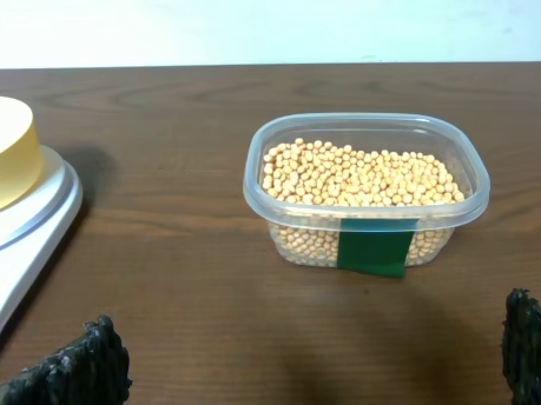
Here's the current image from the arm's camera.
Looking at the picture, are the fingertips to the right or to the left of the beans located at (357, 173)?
left
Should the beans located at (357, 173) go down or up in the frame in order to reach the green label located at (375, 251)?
down
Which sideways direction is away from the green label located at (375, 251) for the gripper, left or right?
left
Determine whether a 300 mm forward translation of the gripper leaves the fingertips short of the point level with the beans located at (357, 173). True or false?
False
